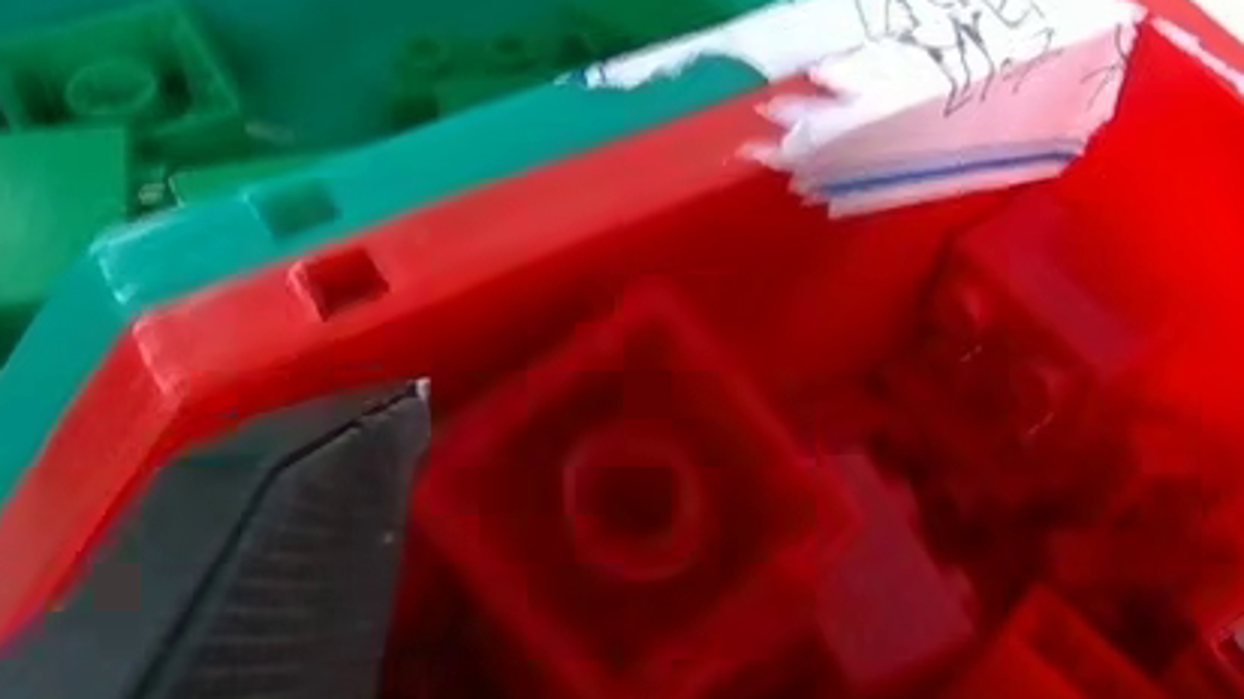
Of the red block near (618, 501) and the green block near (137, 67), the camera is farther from the green block.
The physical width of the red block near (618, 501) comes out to 1.4 in.
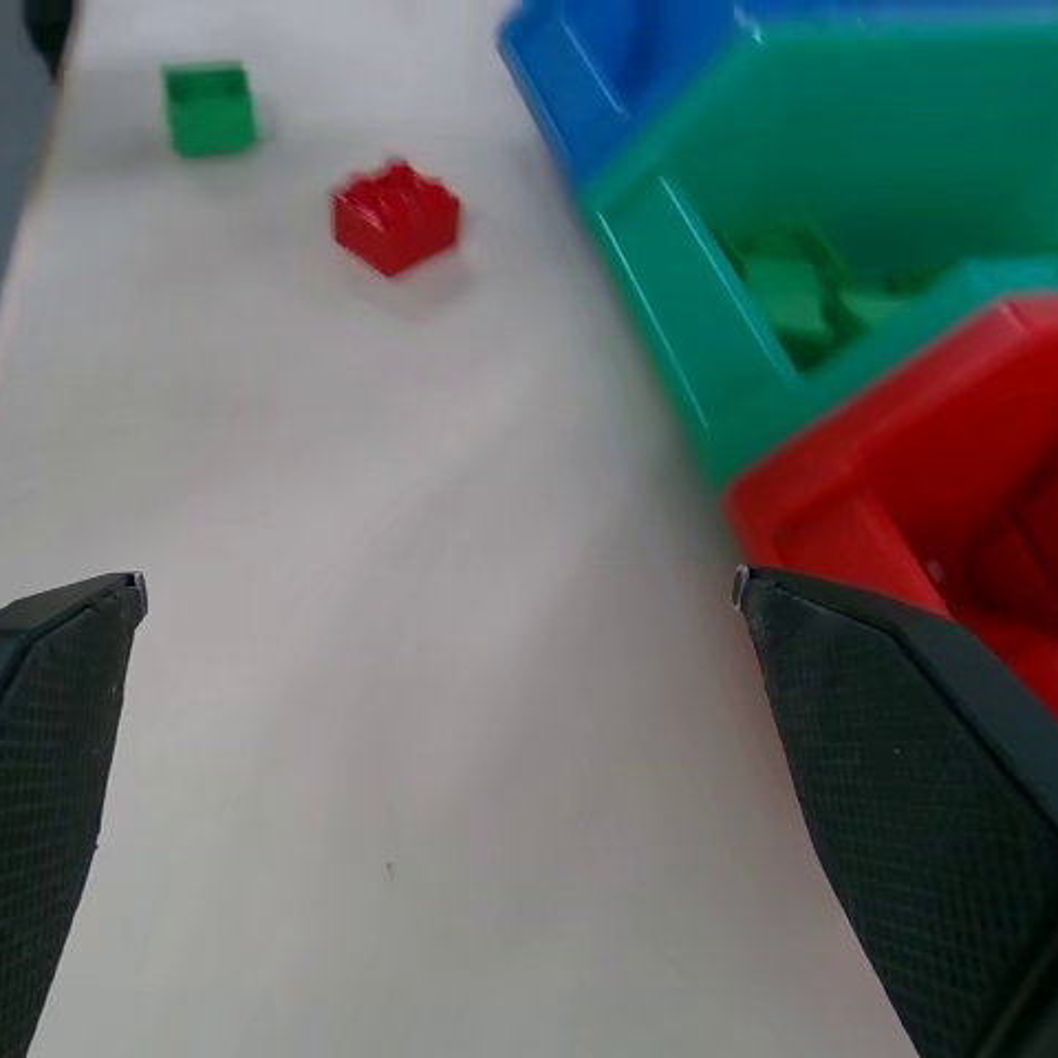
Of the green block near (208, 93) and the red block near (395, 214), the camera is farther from the green block.
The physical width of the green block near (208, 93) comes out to 1.2 in.
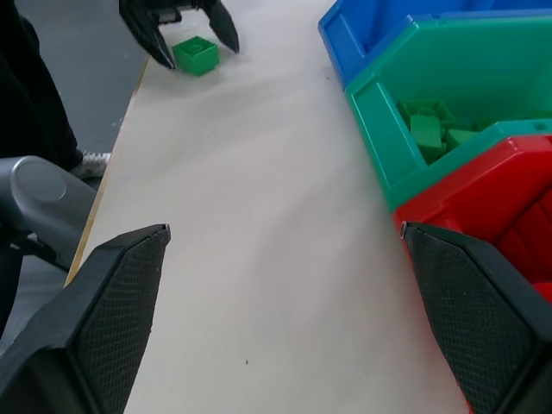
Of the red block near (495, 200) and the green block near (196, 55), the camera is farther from the green block.
